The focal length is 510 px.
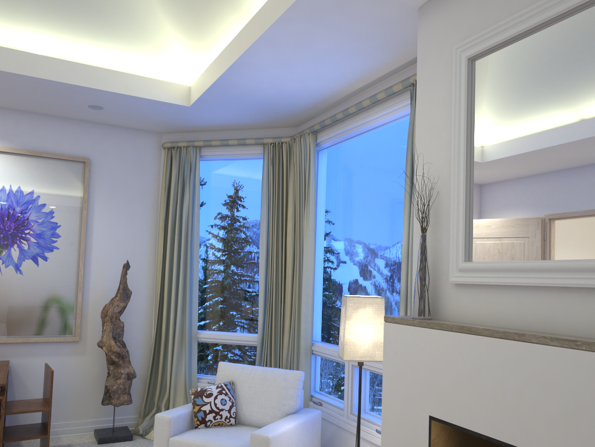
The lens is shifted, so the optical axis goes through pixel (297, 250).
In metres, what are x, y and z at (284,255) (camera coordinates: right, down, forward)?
(-0.10, 0.04, 4.06)

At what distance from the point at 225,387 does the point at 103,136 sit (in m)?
2.35

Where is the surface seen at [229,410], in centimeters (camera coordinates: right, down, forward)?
(-42, 99, 320)

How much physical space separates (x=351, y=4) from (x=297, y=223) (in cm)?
187

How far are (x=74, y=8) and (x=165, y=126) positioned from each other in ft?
3.90

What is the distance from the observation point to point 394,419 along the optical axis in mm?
2124

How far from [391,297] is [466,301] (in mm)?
1139

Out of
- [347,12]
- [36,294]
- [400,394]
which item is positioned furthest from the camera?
[36,294]

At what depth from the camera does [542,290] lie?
1667mm

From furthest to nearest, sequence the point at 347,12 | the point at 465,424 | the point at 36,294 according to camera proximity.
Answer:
the point at 36,294, the point at 347,12, the point at 465,424

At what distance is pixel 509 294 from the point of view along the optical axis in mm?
1779

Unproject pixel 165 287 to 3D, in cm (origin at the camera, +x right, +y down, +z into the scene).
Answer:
(-110, 30, 427)

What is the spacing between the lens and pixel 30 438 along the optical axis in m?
3.37

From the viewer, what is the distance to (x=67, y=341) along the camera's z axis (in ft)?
13.2

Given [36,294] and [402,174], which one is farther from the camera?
[36,294]

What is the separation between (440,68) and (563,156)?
747 mm

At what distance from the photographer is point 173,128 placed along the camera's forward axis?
4291mm

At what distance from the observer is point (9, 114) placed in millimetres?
3924

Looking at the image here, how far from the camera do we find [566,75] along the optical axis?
1.62 metres

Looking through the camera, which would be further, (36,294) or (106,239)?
(106,239)

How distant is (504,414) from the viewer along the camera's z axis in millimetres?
1651

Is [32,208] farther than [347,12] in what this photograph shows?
Yes

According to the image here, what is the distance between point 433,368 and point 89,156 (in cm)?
337
